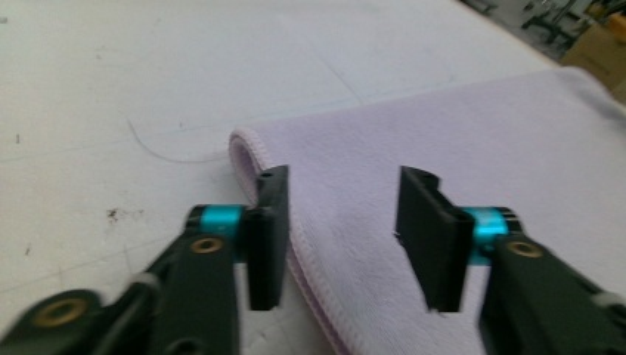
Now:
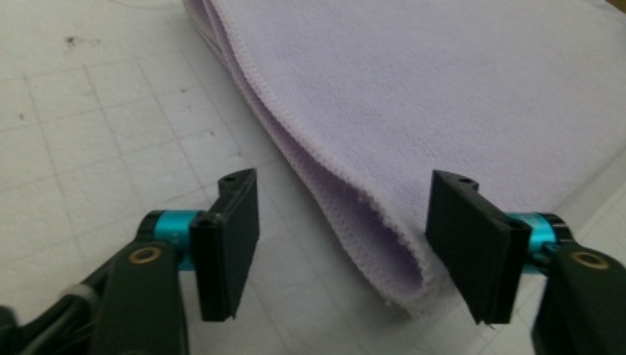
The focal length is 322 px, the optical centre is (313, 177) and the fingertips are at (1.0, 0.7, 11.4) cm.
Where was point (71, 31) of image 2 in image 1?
[114, 202]
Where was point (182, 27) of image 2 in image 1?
[227, 184]
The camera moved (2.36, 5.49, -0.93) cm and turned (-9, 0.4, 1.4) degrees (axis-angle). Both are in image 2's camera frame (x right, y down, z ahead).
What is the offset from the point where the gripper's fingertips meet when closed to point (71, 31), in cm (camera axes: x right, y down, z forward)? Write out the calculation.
Match in image 1: (114, 202)
Lens distortion: small
With the camera's turn undone = (114, 202) rotated by (9, -0.4, -1.4) degrees = (111, 156)
Parallax in y = 156 − 31 = 125 px
Pixels from centre = 156 − 177 = -21 px
Depth = (focal length × move down − pixels from centre × move ahead) / parallax = (322 × 5.49 − (-21) × (-0.93)) / 125 = (1767.78 − 19.53) / 125 = 1748.25 / 125 = 14.0 cm
Right of the camera = (x − centre x) × depth / focal length = (71 − 313) × 14.0 / 322 = -10.5 cm
Down from the camera = (y − centre y) × depth / focal length = (31 − 177) × 14.0 / 322 = -6.3 cm
From the fingertips = (right, down, depth) − fingertips = (-10.5, -6.3, 14.0) − (1.0, 0.7, 11.4) = (-11.5, -7.0, 2.6) cm
Would the fingertips close on that exact spot? no
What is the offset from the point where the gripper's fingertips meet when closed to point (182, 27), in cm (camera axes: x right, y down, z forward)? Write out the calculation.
Match in image 1: (227, 184)
Lens distortion: small
With the camera's turn undone = (227, 184) rotated by (9, -0.4, -1.4) degrees = (223, 135)
Parallax in y = 135 − 27 = 108 px
Pixels from centre = 135 − 177 = -42 px
Depth = (focal length × move down − pixels from centre × move ahead) / parallax = (322 × 5.49 − (-42) × (-0.93)) / 108 = (1767.78 − 39.06) / 108 = 1728.72 / 108 = 16.0 cm
Right of the camera = (x − centre x) × depth / focal length = (182 − 313) × 16.0 / 322 = -6.5 cm
Down from the camera = (y − centre y) × depth / focal length = (27 − 177) × 16.0 / 322 = -7.5 cm
From the fingertips = (right, down, depth) − fingertips = (-6.5, -7.5, 16.0) − (1.0, 0.7, 11.4) = (-7.5, -8.2, 4.6) cm
Would the fingertips close on that exact spot? no
